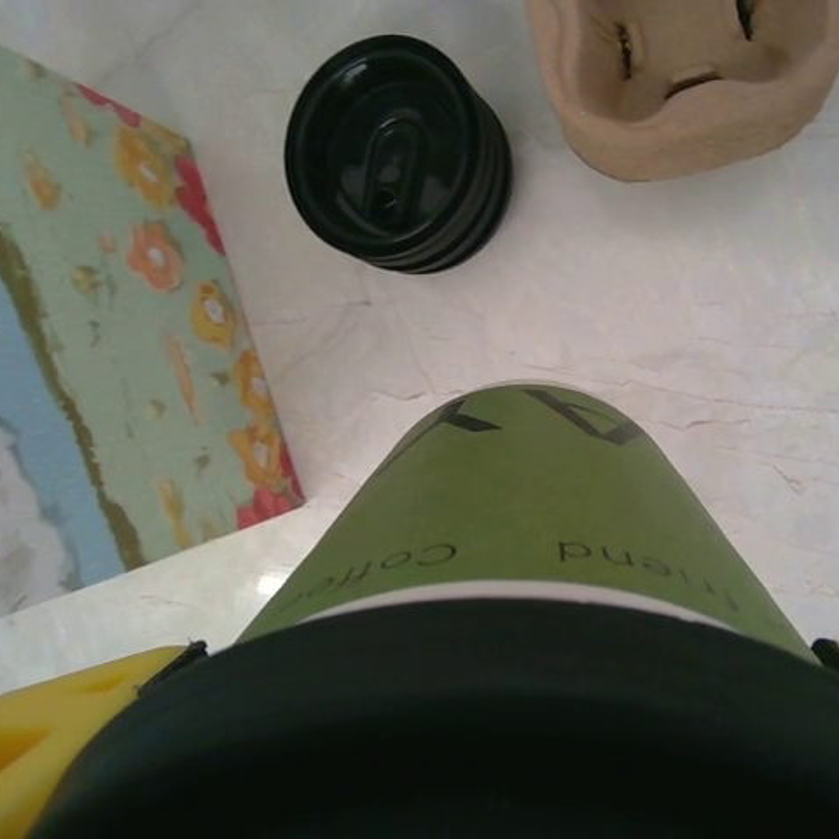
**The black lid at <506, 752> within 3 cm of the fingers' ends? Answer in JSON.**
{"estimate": false}

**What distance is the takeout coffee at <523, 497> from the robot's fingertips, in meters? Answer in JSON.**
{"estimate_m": 0.027}

